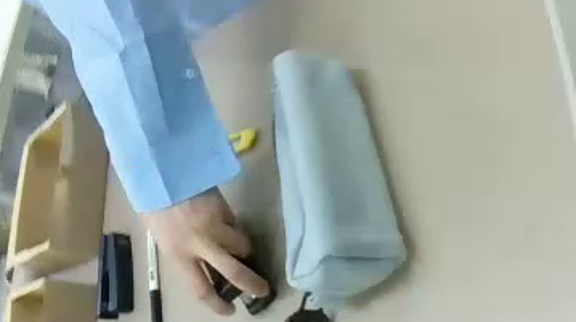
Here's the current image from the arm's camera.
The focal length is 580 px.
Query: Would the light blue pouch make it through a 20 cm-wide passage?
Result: yes
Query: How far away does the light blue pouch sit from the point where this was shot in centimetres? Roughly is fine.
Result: 40 cm
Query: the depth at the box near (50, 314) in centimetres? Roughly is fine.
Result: 76 cm
